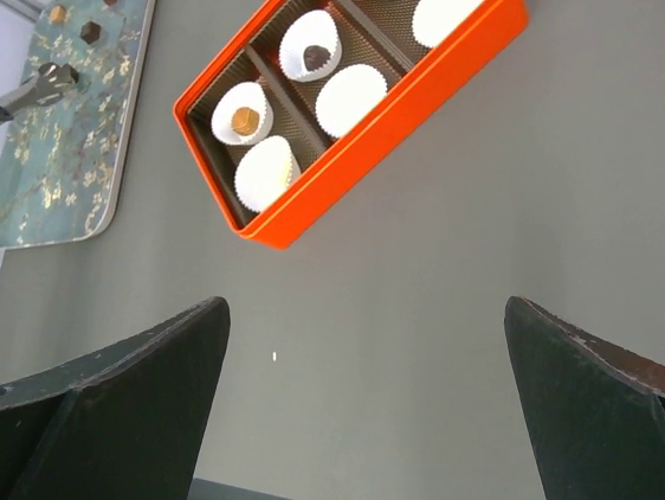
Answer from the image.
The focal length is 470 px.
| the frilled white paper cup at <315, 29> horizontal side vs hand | Left. |
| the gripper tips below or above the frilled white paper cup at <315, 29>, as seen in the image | Below. |
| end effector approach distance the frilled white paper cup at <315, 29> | 15.5 inches. |
